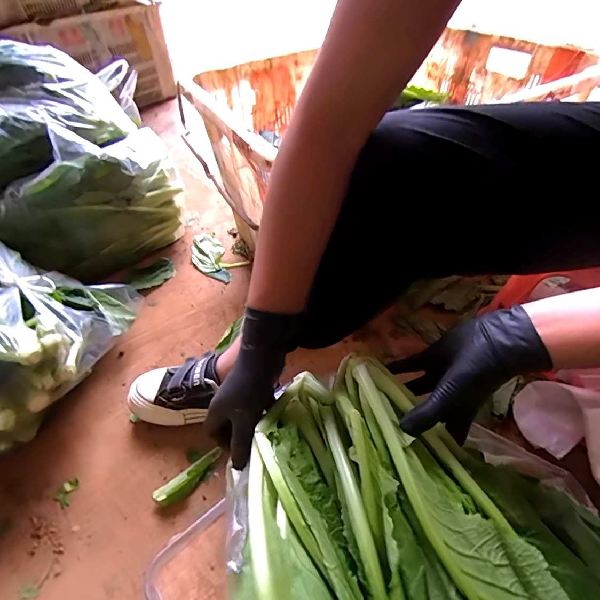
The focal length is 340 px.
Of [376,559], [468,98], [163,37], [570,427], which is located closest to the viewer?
[376,559]

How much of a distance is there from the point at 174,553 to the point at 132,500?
0.549 feet

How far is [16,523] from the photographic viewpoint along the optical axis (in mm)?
494

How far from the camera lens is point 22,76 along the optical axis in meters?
0.697

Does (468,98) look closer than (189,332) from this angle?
No

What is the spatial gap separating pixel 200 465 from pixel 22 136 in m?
0.700

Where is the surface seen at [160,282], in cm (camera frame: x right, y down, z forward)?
(-33.1, -4.1, 81.6)

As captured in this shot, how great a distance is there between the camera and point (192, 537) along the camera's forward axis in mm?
383

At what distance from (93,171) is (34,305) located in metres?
0.304

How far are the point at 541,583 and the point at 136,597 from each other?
448 millimetres

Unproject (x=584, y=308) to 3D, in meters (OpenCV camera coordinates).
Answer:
(0.216, 0.007, 0.261)

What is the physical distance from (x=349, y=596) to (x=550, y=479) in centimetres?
31.4

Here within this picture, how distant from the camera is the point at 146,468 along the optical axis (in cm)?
52.8

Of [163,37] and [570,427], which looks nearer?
[570,427]

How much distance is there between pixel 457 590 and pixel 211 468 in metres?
0.382

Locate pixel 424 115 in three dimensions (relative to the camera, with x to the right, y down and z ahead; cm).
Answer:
(11.7, -17.3, 32.3)

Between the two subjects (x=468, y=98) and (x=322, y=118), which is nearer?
(x=322, y=118)

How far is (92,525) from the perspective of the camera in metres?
0.482

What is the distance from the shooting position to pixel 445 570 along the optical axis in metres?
0.229

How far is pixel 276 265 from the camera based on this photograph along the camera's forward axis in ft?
1.045

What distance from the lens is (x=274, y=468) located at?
29.1 centimetres

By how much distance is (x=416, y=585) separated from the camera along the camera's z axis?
0.236 meters

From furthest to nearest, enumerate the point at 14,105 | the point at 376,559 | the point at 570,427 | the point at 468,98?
the point at 468,98, the point at 14,105, the point at 570,427, the point at 376,559
